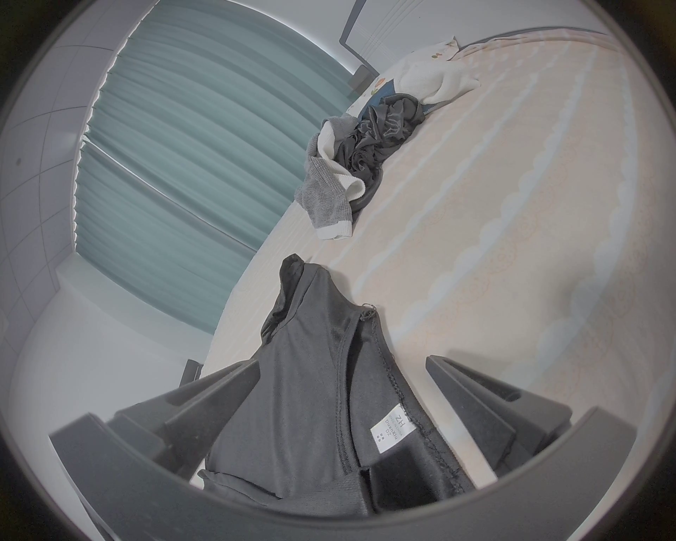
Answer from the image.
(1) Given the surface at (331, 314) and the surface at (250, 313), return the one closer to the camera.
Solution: the surface at (331, 314)
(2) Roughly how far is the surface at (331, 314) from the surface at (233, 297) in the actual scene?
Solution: 118.9 centimetres
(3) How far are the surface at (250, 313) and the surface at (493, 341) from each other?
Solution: 58.1 centimetres
